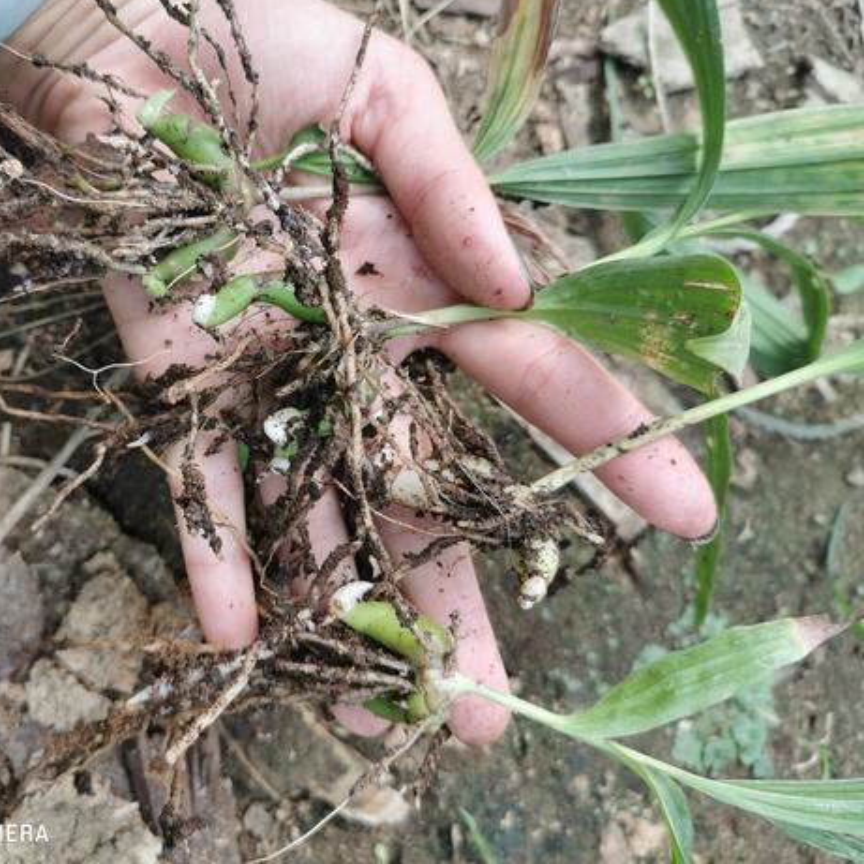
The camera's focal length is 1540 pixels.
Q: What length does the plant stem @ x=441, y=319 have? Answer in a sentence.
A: End to end, the plant stem @ x=441, y=319 spans about 0.033 meters.
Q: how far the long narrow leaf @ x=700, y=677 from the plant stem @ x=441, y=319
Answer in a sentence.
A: The plant stem @ x=441, y=319 lies at a distance from the long narrow leaf @ x=700, y=677 of about 0.095 meters.
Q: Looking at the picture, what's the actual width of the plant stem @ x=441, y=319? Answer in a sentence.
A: The real-world width of the plant stem @ x=441, y=319 is close to 0.004 meters.
